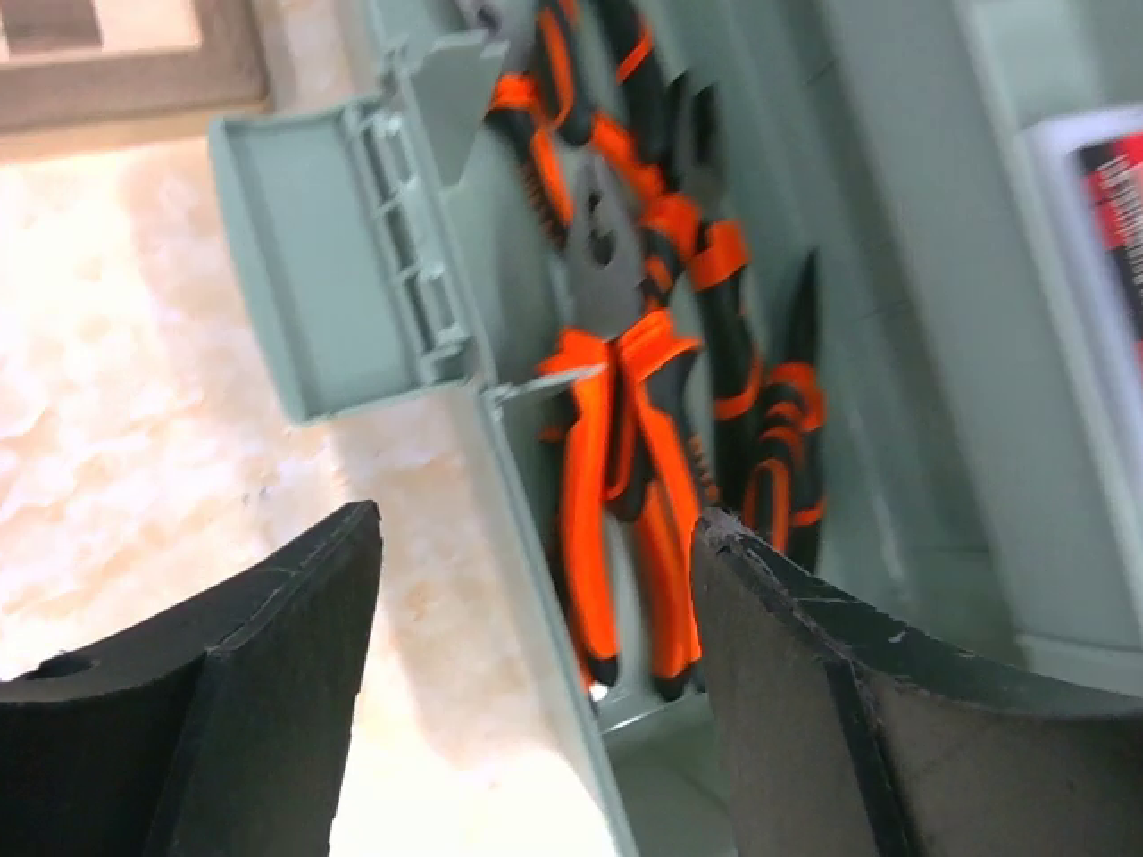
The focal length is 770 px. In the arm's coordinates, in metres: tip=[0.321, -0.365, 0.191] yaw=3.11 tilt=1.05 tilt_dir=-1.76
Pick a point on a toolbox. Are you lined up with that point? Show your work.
Toolbox: pixel (881, 93)
Going straight down, the gripper lands at: (413, 540)
Gap right in the image ≈ 0.118 m
Gap up in the image ≈ 0.133 m
Image right, in the arm's axes = (cos(yaw), sin(yaw)) = (cos(3.11), sin(3.11)) = (-1.000, 0.032)
Image up, in the arm's axes = (-sin(yaw), cos(yaw)) = (-0.032, -1.000)
Move = gap right × image right + gap up × image up = 0.118 × (-1.000, 0.032) + 0.133 × (-0.032, -1.000) = (-0.122, -0.129) m
Target = tip + move = (0.321, -0.365) + (-0.122, -0.129) = (0.199, -0.494) m
Length of the move = √((-0.122)² + (-0.129)²) = 0.178 m
Lined up (within 0.02 m)? 0.178 ≥ 0.02, so no
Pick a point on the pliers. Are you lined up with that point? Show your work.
Pliers: pixel (634, 450)
Going straight down, the gripper lands at: (413, 540)
Gap right in the image ≈ 0.073 m
Gap up in the image ≈ 0.032 m
Image right, in the arm's axes = (cos(yaw), sin(yaw)) = (cos(3.11), sin(3.11)) = (-1.000, 0.032)
Image up, in the arm's axes = (-sin(yaw), cos(yaw)) = (-0.032, -1.000)
Move = gap right × image right + gap up × image up = 0.073 × (-1.000, 0.032) + 0.032 × (-0.032, -1.000) = (-0.074, -0.030) m
Target = tip + move = (0.321, -0.365) + (-0.074, -0.030) = (0.247, -0.395) m
Length of the move = √((-0.074)² + (-0.030)²) = 0.080 m
Lined up (within 0.02 m)? 0.080 ≥ 0.02, so no
